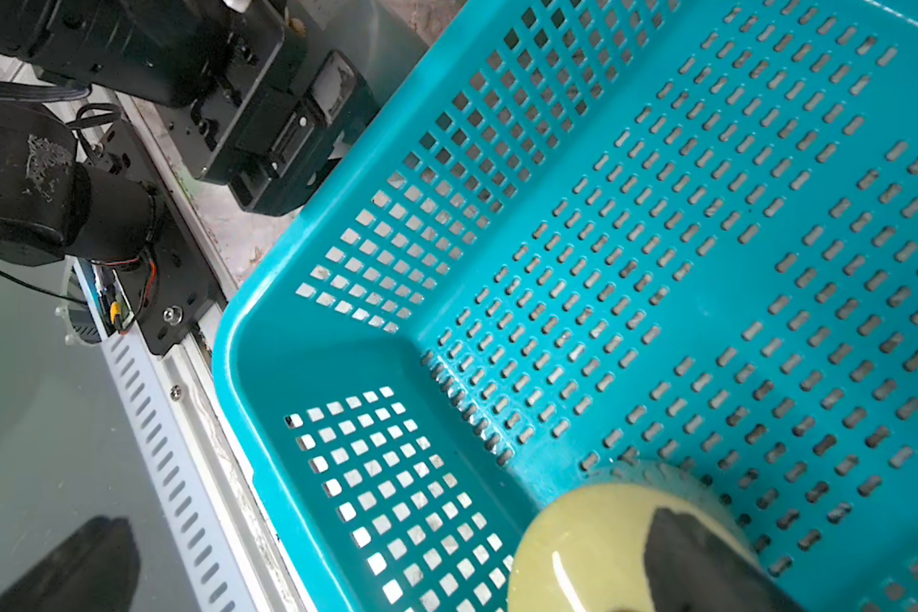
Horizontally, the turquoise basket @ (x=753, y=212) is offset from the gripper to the right.
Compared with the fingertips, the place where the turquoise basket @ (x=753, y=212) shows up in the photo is higher.
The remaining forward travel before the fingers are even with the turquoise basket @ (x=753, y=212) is 6.4 inches.
